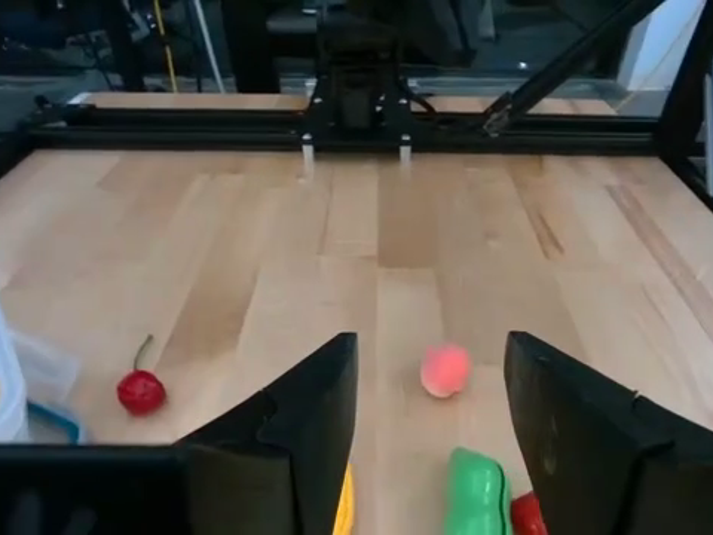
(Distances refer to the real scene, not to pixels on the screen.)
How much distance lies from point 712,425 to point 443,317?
0.578ft

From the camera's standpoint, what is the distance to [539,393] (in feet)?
0.270

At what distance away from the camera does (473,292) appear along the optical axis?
363mm

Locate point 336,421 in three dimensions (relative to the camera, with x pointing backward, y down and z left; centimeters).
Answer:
(-8.4, 2.7, 0.3)

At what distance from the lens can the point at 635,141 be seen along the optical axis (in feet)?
1.738

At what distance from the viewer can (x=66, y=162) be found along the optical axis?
534mm

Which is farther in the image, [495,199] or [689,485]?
[495,199]

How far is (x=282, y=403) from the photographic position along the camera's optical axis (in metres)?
0.072

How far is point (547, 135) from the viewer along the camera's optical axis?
1.761 ft

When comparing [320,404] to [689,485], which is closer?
[689,485]

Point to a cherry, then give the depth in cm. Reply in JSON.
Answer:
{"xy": [140, 390], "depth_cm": 28.2}

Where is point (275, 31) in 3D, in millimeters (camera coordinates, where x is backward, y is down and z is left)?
(-777, -375, 127)

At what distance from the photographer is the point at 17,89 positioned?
2938 mm

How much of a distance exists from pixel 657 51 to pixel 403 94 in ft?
8.695

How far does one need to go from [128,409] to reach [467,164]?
0.399m

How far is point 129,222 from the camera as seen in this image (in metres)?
0.445

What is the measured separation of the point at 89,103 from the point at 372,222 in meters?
0.415

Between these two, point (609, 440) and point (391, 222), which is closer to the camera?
point (609, 440)
